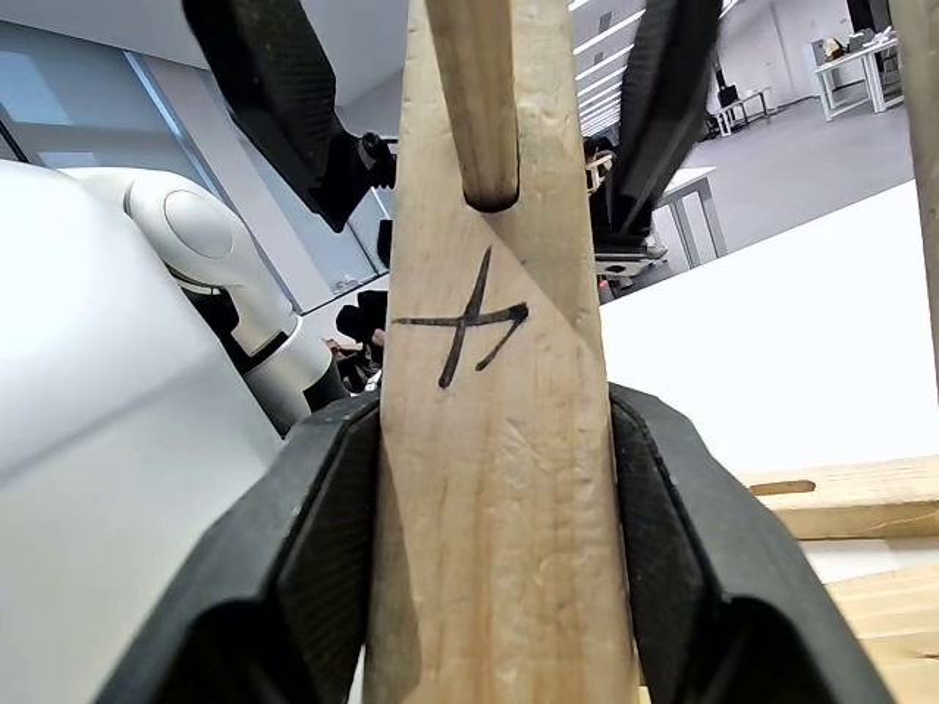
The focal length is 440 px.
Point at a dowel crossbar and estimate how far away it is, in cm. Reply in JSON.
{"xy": [473, 88], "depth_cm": 7.0}
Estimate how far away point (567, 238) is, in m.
0.089
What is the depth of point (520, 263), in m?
0.089
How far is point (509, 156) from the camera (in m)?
0.084
